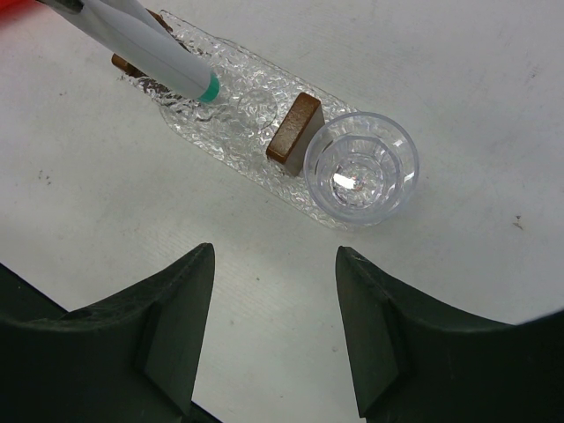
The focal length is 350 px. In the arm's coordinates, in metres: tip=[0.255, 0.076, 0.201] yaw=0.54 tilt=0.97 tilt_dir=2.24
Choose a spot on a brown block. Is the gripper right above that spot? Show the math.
Brown block: at (304, 119)
Spot straight below the gripper: (312, 246)
Gap right in the picture ≈ 0.000 m
Gap up in the picture ≈ 0.101 m
Picture right, in the arm's axes = (cos(yaw), sin(yaw)) = (cos(0.54), sin(0.54)) = (0.858, 0.514)
Picture up, in the arm's axes = (-sin(yaw), cos(yaw)) = (-0.514, 0.858)
Move = gap right · picture right + gap up · picture up = 0.000 · (0.858, 0.514) + 0.101 · (-0.514, 0.858) = (-0.052, 0.087) m
New position = tip + move = (0.255, 0.076) + (-0.052, 0.087) = (0.203, 0.163) m
Distance to move = √((-0.052)² + 0.087²) = 0.101 m
Lined up (within 0.02 m)? 0.101 ≥ 0.02, so no
